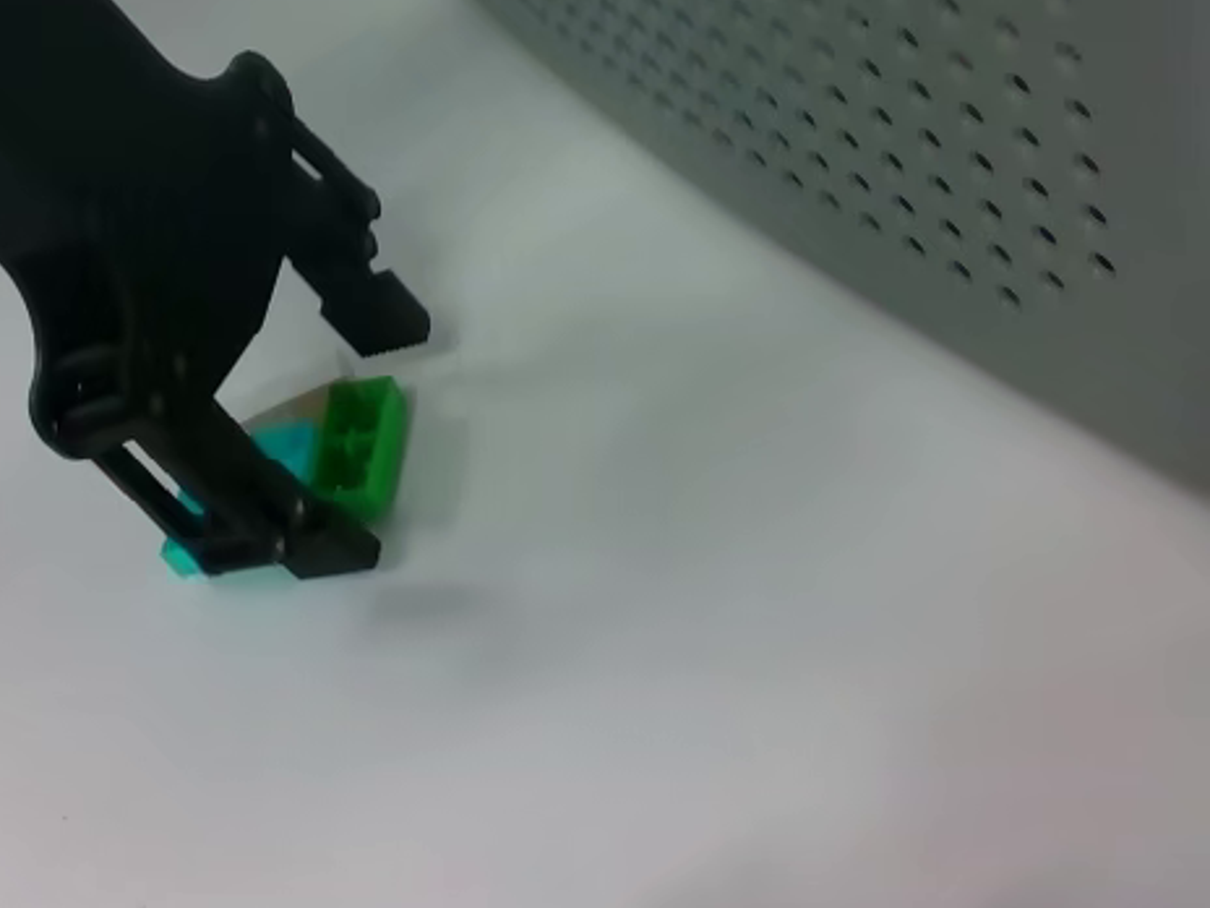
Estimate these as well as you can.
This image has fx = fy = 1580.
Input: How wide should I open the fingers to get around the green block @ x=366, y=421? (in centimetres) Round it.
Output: 2
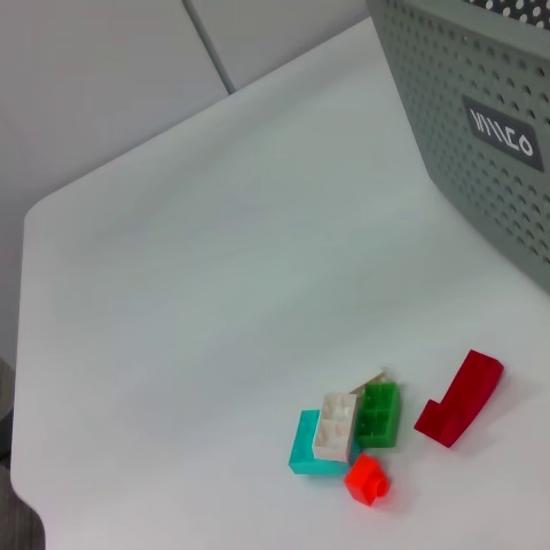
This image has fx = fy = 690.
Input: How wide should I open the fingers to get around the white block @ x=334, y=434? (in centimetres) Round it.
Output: 2
